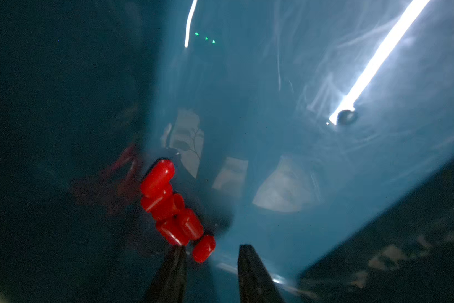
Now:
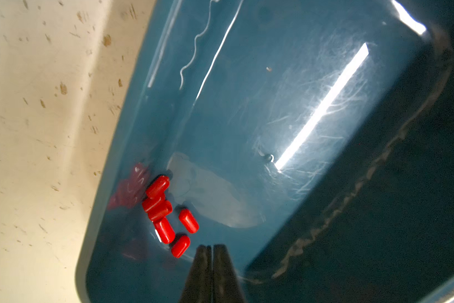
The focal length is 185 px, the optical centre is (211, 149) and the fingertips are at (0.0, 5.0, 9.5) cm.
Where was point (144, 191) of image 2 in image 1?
[138, 185]
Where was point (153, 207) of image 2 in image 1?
[156, 206]
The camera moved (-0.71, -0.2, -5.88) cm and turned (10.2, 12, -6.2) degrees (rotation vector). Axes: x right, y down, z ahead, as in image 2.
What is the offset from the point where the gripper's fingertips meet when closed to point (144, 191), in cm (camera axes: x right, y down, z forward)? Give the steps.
Match in image 1: (138, 185)
Lens distortion: small
Without the rotation = (138, 185) rotated by (-10.2, -12, 6.2) degrees = (77, 216)
Disparity in x = 77 - 144 = -67 px
Pixels from centre = 77 - 211 = -134 px
Depth = (focal length * move right - pixels from centre * move ahead) / disparity = (185 * (-0.71) - (-134) * (-5.88)) / (-67) = (-131.35 - 787.92) / (-67) = -919.27 / (-67) = 13.7 cm
Right of the camera ≈ -5.0 cm
Down from the camera ≈ 2.9 cm
Offset = (right, down, depth) - fingertips = (-5.0, 2.9, 13.7) - (0.0, 5.0, 9.5) = (-5.0, -2.1, 4.2) cm
Between the fingers? no
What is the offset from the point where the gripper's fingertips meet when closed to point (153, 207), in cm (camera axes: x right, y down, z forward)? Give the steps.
Match in image 1: (156, 206)
Lens distortion: small
Without the rotation = (156, 206) rotated by (-10.2, -12, 6.2) degrees = (95, 243)
Disparity in x = 95 - 153 = -58 px
Pixels from centre = 95 - 211 = -116 px
Depth = (focal length * move right - pixels from centre * move ahead) / disparity = (185 * (-0.71) - (-116) * (-5.88)) / (-58) = (-131.35 - 682.08) / (-58) = -813.43 / (-58) = 14.0 cm
Right of the camera ≈ -4.4 cm
Down from the camera ≈ 4.1 cm
Offset = (right, down, depth) - fingertips = (-4.4, 4.1, 14.0) - (0.0, 5.0, 9.5) = (-4.4, -0.9, 4.5) cm
Between the fingers? no
